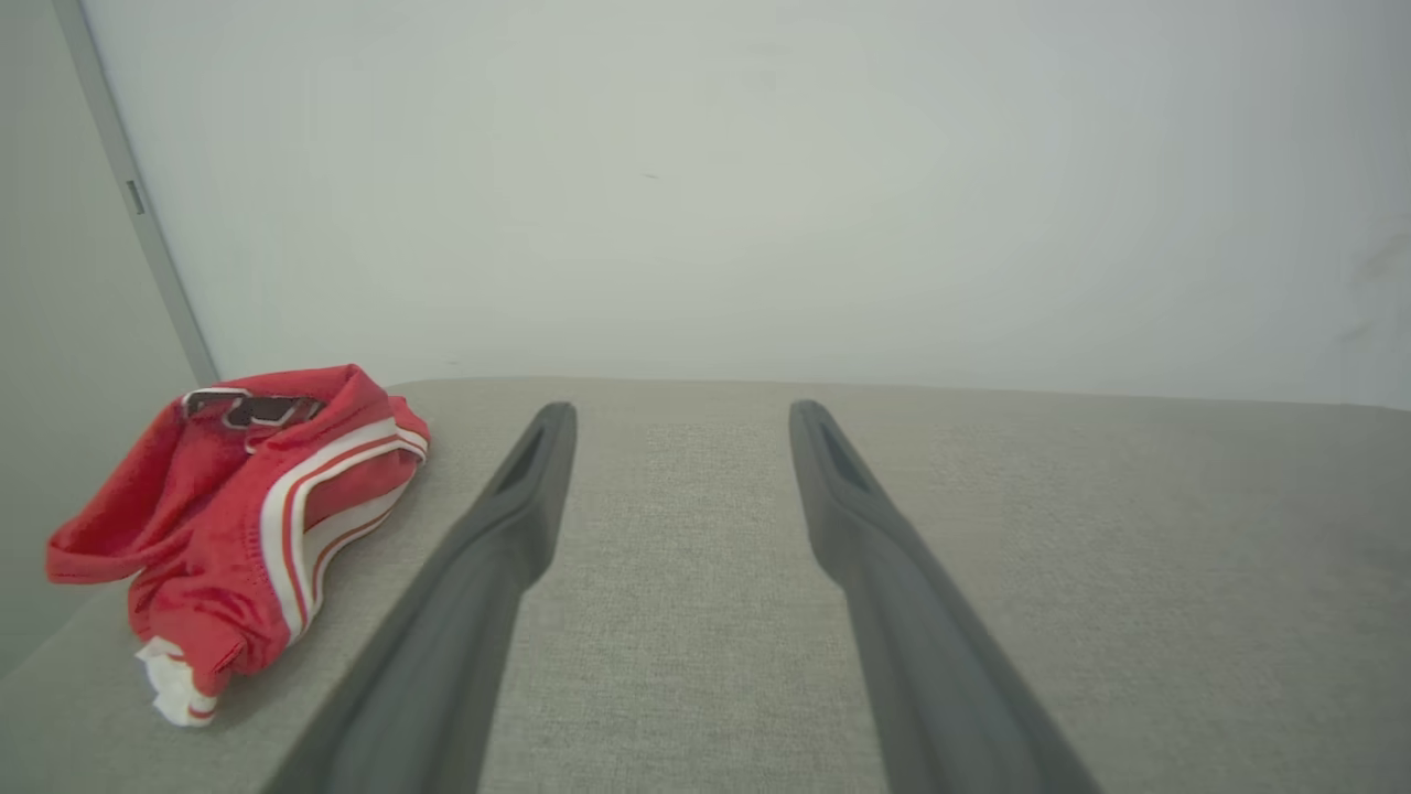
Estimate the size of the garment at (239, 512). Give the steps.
Physical size ≈ 15.6 cm
Opposite edges: (135, 633), (363, 372)
Size in the image = √((363 − 135)² + (633 − 372)²) = 347 px
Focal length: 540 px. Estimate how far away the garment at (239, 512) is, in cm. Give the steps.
Depth = focal length × physical size / size in the image = 540 × 15.6 / 347 = 24.3 cm
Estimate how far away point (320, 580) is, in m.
0.26
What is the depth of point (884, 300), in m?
0.62
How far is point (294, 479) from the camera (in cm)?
24.5
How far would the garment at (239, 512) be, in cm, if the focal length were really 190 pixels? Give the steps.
Depth = focal length × physical size / size in the image = 190 × 15.6 / 347 = 8.5 cm
